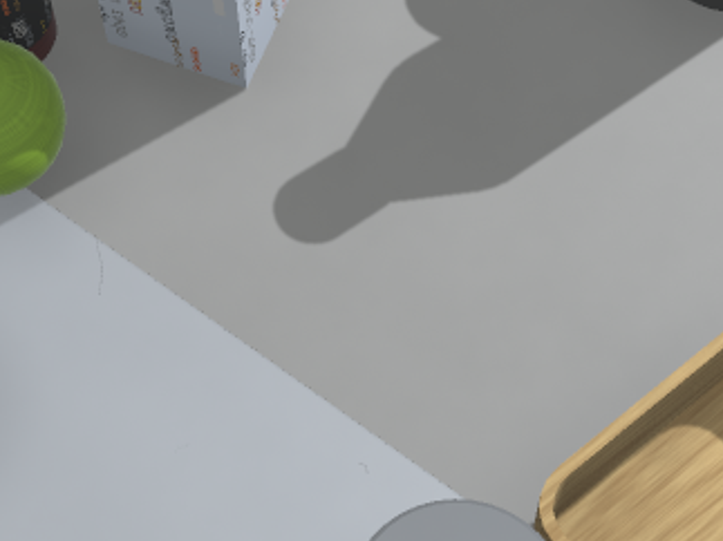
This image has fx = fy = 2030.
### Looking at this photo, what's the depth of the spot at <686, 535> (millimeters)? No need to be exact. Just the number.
796

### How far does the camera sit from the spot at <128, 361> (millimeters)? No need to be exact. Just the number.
835

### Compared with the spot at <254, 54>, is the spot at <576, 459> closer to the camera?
Yes

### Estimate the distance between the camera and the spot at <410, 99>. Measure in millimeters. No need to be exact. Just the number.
889

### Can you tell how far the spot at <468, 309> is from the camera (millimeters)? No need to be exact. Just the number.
844

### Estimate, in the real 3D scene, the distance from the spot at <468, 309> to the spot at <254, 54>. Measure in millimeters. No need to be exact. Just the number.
148

